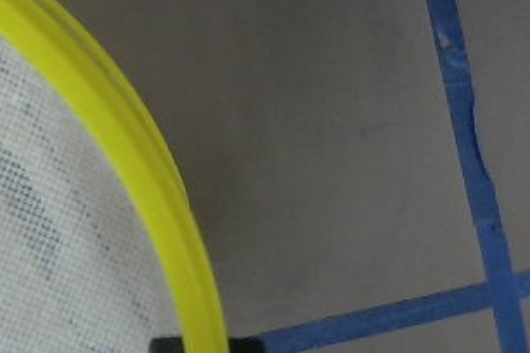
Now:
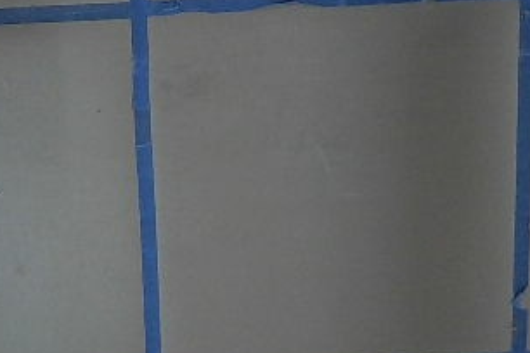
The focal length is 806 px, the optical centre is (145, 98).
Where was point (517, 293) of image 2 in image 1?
out of view
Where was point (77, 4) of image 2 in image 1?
[400, 300]
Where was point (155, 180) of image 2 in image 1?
out of view
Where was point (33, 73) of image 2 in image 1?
out of view
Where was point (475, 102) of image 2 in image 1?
out of view
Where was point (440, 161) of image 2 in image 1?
out of view
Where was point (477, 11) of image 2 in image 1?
out of view
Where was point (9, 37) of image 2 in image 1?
out of view
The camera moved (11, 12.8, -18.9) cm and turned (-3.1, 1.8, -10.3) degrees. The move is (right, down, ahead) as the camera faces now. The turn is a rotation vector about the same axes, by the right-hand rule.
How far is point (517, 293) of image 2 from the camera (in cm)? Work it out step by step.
Match in image 1: out of view, so can't triangulate
Estimated depth ~ 51.4 cm
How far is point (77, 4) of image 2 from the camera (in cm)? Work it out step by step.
Match in image 1: (400, 300)
Lens distortion: small
Corrected for the turn = (400, 300) rotated by (3.1, -1.8, 10.3) degrees = (334, 292)
Parallax in y = 292 - 4 = 288 px
Pixels from centre = 292 - 98 = 194 px
Depth = (focal length * move down - pixels from centre * move ahead) / parallax = (806 * 12.8 - 194 * (-18.9)) / 288 = (10316.8 - (-3666.6)) / 288 = 13983.4 / 288 = 48.6 cm
